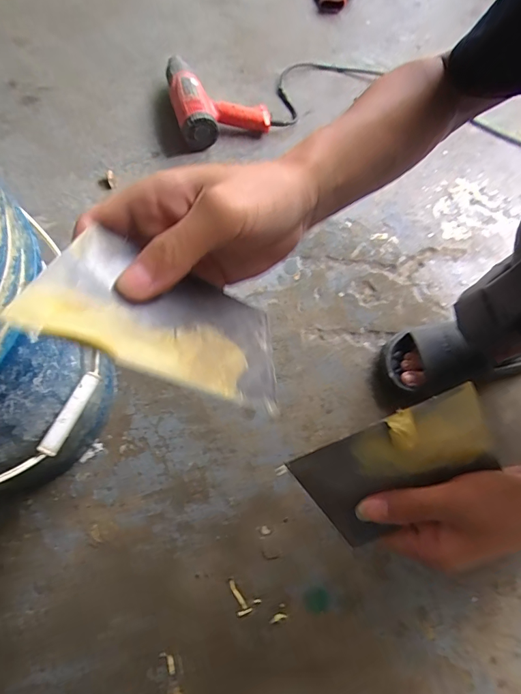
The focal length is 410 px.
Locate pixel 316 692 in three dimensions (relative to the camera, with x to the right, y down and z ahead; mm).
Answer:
(65, 398, 465)

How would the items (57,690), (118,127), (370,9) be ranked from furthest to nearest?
1. (370,9)
2. (118,127)
3. (57,690)

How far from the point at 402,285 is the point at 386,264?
50 millimetres

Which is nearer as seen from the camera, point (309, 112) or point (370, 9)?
point (309, 112)

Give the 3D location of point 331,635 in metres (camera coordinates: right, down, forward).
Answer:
(0.085, 0.350, 0.490)

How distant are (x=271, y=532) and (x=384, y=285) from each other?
0.440m

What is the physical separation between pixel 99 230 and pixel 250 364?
10.3 cm

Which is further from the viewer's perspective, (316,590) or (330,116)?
(330,116)

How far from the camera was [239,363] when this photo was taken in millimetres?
217

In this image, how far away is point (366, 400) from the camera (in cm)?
61.4

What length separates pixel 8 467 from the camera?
0.431 metres

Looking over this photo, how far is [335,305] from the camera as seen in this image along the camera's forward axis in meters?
0.690

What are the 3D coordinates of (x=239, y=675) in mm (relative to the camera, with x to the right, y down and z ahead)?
(-25, 382, 472)

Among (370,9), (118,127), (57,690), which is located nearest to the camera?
(57,690)

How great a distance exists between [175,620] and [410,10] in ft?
4.496

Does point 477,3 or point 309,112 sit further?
point 477,3

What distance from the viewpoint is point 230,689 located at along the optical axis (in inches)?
18.32

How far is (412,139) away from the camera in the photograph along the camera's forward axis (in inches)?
12.52

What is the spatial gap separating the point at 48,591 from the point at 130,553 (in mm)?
104

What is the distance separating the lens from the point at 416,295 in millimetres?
697

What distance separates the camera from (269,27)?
912 mm

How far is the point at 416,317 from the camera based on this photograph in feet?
2.234
